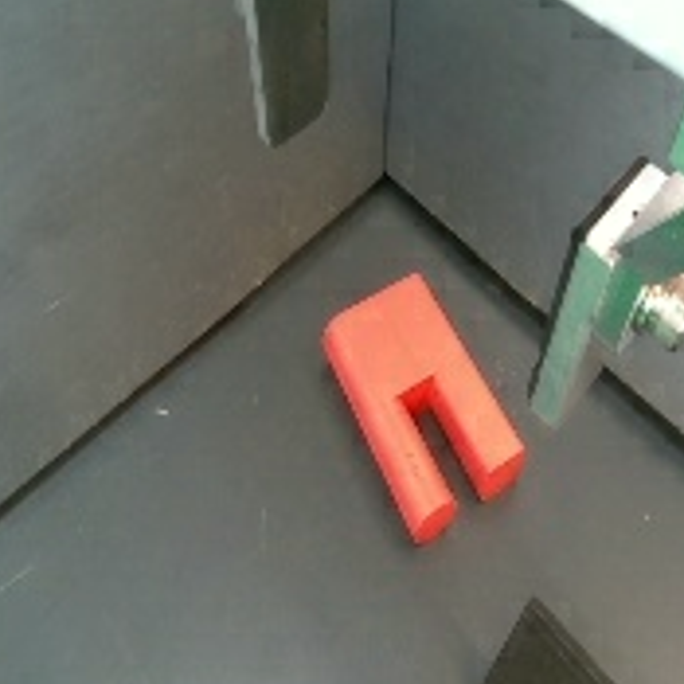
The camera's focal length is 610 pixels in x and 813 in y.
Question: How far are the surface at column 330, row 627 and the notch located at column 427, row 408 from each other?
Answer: about 10 centimetres

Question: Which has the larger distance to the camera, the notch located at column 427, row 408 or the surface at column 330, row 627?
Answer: the notch located at column 427, row 408

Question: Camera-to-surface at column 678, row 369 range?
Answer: about 31 centimetres

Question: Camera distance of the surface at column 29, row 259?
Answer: about 31 centimetres

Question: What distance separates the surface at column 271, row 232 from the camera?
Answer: about 37 centimetres

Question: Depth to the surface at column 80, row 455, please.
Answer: about 33 centimetres

